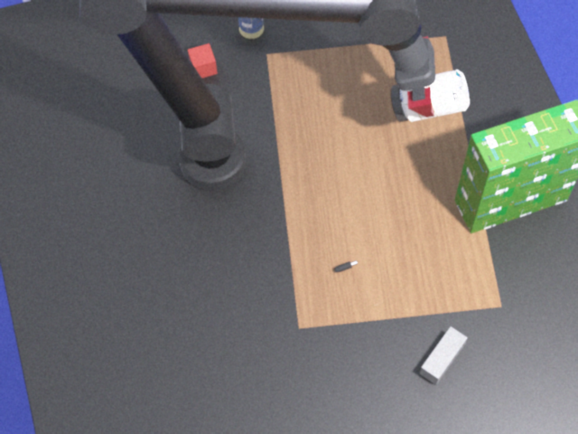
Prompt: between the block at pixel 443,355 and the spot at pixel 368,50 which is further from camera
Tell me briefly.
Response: Farther: the spot at pixel 368,50

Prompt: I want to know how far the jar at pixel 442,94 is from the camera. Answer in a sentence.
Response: That's 164 cm.

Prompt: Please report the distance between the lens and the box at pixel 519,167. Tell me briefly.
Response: 156 cm from the camera.

